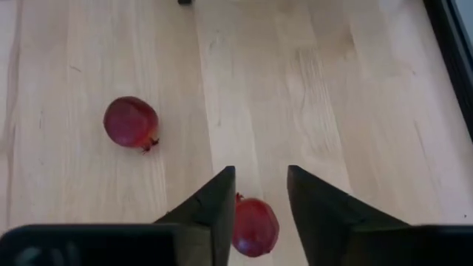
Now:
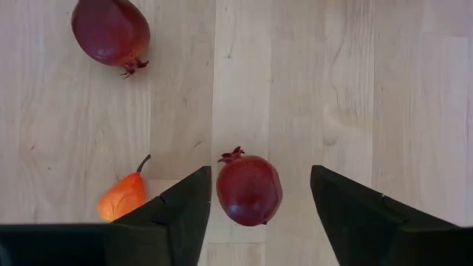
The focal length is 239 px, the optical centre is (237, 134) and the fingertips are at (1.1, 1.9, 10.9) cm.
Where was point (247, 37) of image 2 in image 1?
[230, 107]
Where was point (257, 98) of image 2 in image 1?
[246, 151]
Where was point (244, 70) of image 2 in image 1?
[232, 132]
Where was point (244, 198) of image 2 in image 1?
[248, 234]
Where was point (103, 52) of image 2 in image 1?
[126, 139]
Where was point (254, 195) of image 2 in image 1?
[256, 230]
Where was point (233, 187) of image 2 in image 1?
[239, 226]
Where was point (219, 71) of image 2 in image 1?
[213, 136]
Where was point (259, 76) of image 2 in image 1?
[244, 134]
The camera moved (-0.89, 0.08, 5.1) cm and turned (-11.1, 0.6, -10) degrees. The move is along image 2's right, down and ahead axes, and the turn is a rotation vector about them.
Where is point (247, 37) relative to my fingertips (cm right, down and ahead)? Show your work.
In image 1: (230, 107)
Lens distortion: small
Without the rotation = (230, 107) rotated by (11.1, -0.6, 10) degrees = (236, 58)
Disparity in y = 58 - 37 = 21 px
Pixels from centre = 58 - 134 = -76 px
Depth = (focal length · move down - pixels from centre · move ahead) / disparity = (239 · 0.08 - (-76) · 5.1) / 21 = (19.12 - (-387.6)) / 21 = 406.72 / 21 = 19.4 cm
Right of the camera = (x - centre x) · depth / focal length = (247 - 237) · 19.4 / 239 = 0.8 cm
Down from the camera = (y - centre y) · depth / focal length = (37 - 134) · 19.4 / 239 = -7.9 cm
From the fingertips = (right, down, depth) - fingertips = (0.8, -7.9, 19.4) - (1.1, 1.9, 10.9) = (-0.3, -9.8, 8.5) cm
Between the fingers? no
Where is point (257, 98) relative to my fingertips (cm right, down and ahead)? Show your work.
In image 1: (246, 151)
Lens distortion: small
Without the rotation = (246, 151) rotated by (11.1, -0.6, 10) degrees = (244, 106)
Disparity in x = 244 - 257 = -13 px
Pixels from centre = 244 - 237 = 7 px
Depth = (focal length · move right - pixels from centre · move ahead) / disparity = (239 · (-0.89) - 7 · 5.1) / (-13) = (-212.71 - 35.7) / (-13) = -248.41 / (-13) = 19.1 cm
Right of the camera = (x - centre x) · depth / focal length = (257 - 237) · 19.1 / 239 = 1.6 cm
Down from the camera = (y - centre y) · depth / focal length = (98 - 134) · 19.1 / 239 = -2.9 cm
From the fingertips = (right, down, depth) - fingertips = (1.6, -2.9, 19.1) - (1.1, 1.9, 10.9) = (0.5, -4.8, 8.2) cm
Between the fingers? no
